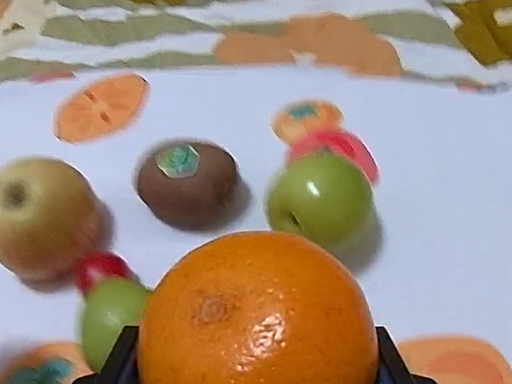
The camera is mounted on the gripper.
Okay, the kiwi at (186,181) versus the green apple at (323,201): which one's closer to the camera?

The green apple

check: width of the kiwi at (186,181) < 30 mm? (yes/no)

No

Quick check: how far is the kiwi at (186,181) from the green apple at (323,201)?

76 mm

